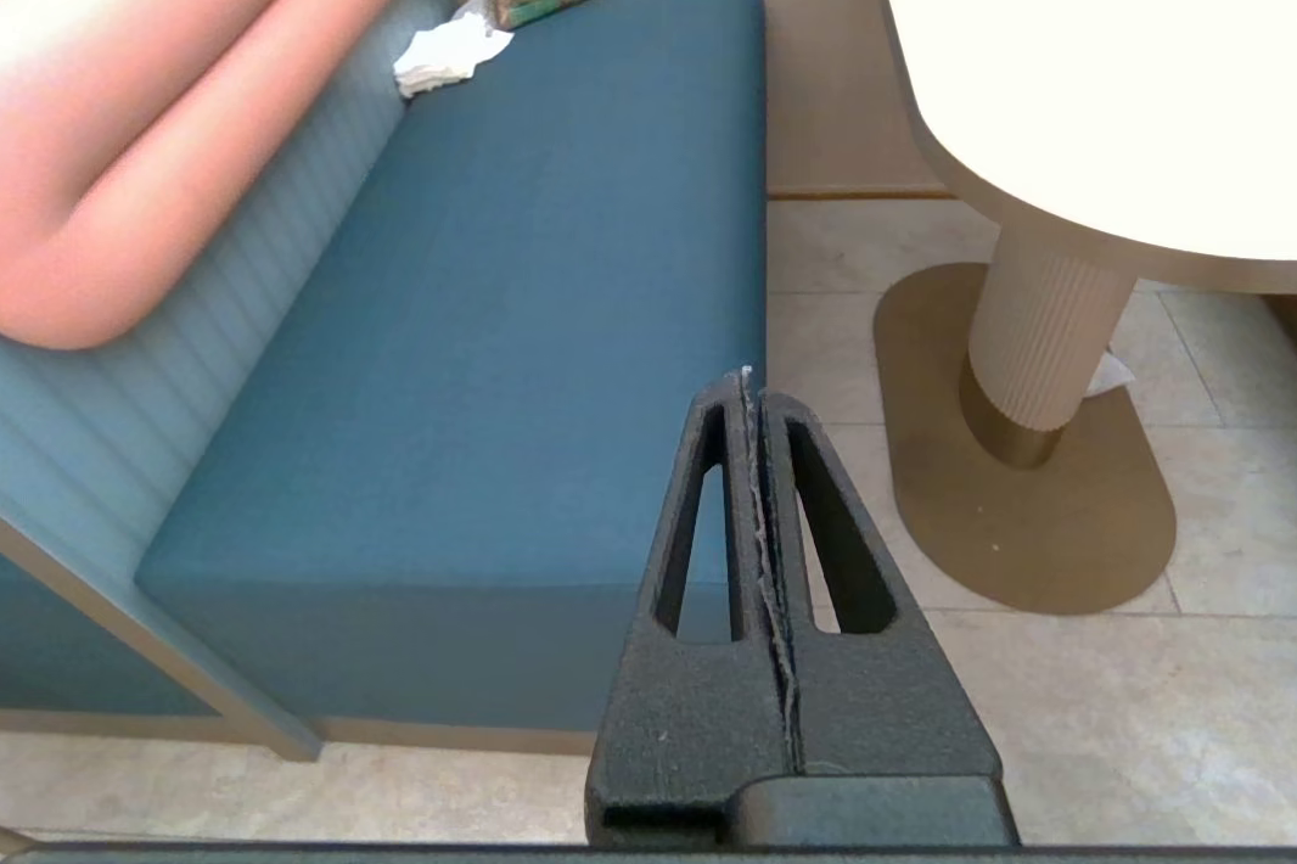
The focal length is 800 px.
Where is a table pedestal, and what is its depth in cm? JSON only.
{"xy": [1037, 509], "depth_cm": 110.2}
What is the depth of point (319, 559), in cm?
60.1
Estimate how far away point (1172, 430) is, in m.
1.192
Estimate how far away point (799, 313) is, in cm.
139.1
